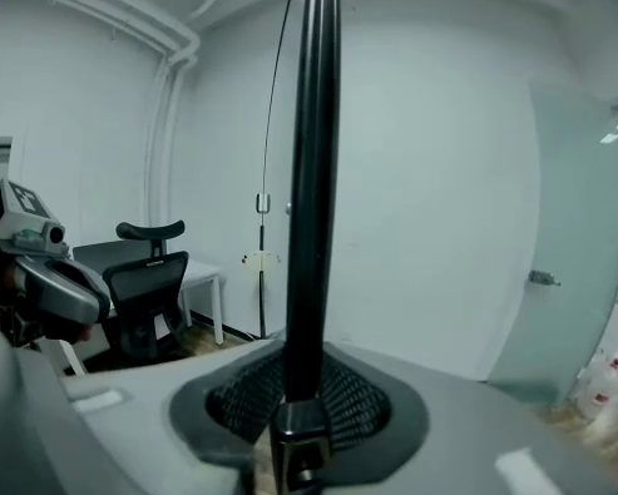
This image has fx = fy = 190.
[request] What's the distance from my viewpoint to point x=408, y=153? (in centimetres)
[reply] 96.7 centimeters
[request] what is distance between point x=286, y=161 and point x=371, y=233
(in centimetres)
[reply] 75.9 centimeters
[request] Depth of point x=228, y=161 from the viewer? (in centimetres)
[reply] 136.1 centimeters
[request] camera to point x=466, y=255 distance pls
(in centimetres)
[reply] 93.7 centimeters
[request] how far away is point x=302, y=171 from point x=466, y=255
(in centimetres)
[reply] 126.6 centimeters
